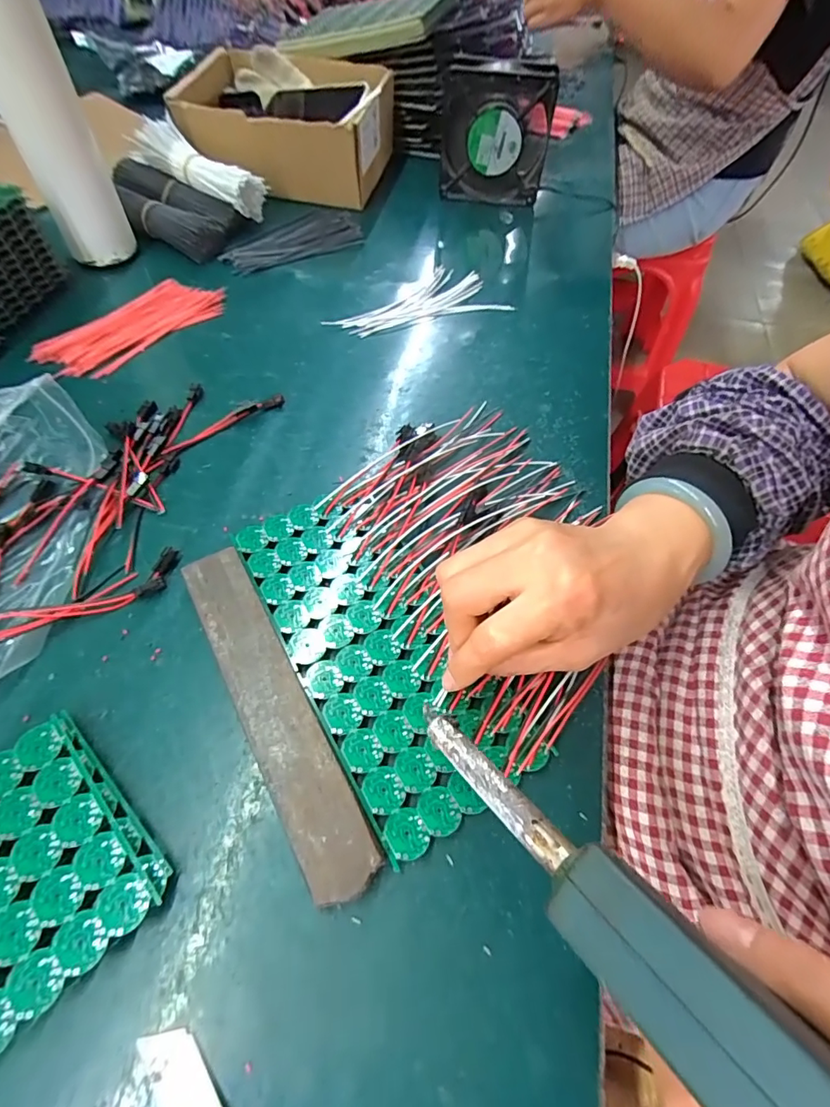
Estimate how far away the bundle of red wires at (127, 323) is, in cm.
45.8
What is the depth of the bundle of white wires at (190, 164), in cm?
55.3
